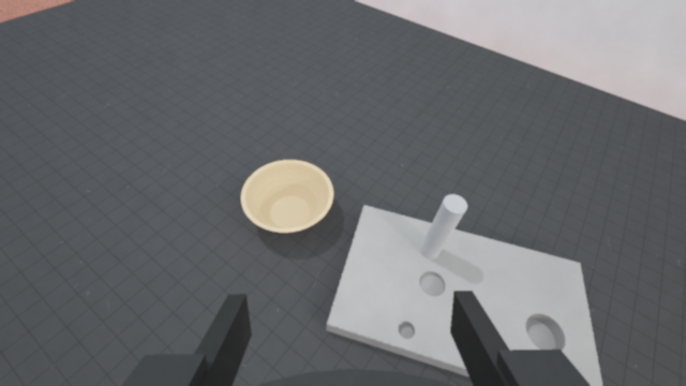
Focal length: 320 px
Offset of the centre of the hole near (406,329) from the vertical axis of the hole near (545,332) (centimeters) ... 10 cm
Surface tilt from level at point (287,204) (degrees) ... 0°
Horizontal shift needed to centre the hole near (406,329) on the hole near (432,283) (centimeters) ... 4 cm
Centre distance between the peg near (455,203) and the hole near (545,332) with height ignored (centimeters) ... 10 cm
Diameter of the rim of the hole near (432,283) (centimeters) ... 2 cm
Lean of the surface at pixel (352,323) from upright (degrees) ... 90°
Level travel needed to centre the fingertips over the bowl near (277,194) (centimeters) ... 14 cm
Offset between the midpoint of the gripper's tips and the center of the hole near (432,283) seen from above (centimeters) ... 10 cm
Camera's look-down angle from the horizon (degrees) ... 52°
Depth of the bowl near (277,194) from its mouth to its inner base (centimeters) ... 3 cm
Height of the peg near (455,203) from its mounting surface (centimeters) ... 7 cm
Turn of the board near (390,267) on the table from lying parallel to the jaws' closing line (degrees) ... 17°
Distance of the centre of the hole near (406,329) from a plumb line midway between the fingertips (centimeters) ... 6 cm
